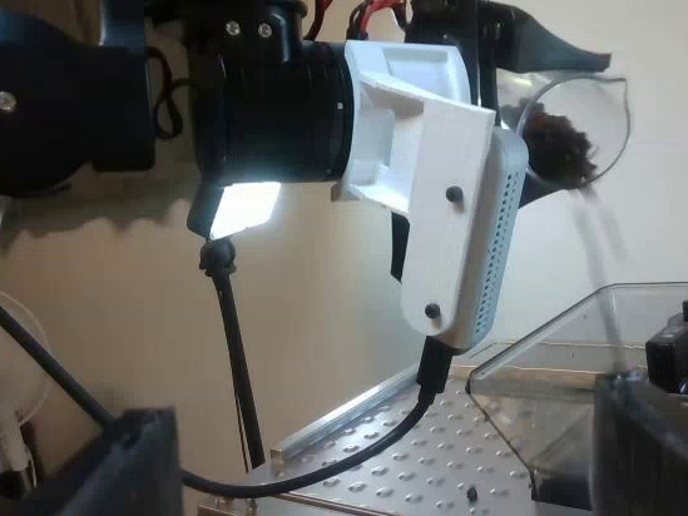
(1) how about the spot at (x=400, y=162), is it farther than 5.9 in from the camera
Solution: Yes
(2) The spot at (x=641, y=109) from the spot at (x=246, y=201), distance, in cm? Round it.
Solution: roughly 62 cm
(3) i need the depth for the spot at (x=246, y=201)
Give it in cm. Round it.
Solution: Its depth is about 126 cm.
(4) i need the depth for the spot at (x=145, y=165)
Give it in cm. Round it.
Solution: 30 cm from the camera.
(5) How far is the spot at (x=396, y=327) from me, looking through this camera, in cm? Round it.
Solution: About 153 cm from the camera.
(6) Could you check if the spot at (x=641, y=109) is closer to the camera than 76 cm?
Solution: No
